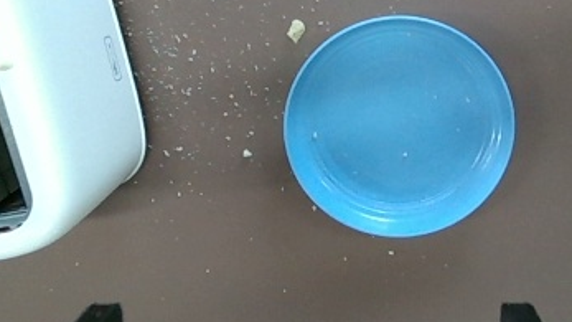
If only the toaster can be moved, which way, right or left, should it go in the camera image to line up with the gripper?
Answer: right
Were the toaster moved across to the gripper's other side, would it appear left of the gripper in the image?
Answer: no
